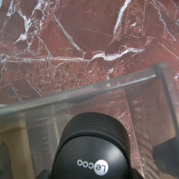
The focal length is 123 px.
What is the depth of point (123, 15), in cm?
27.7
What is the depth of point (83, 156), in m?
0.084
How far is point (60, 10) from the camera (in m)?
0.305
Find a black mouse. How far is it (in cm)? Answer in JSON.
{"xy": [89, 147], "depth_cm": 8.3}
